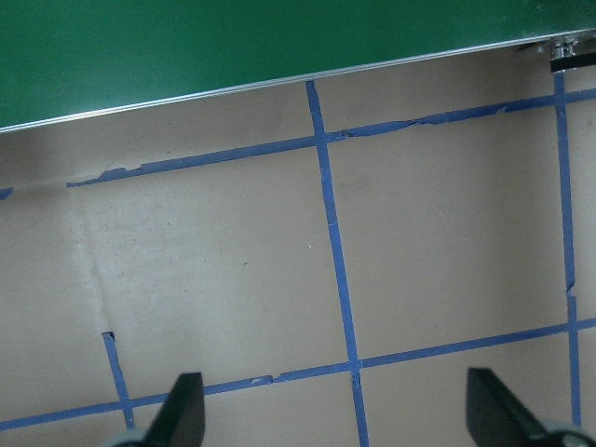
Measured in 3D, the distance from the spot at pixel (183, 60) to the spot at pixel (21, 222) is 24.1 centimeters.
The straight-line distance between the spot at pixel (96, 309) and the spot at pixel (345, 78) is 34.2 centimeters.
The segment joining the spot at pixel (297, 151) and the spot at pixel (96, 336) has a length of 28.3 centimeters.
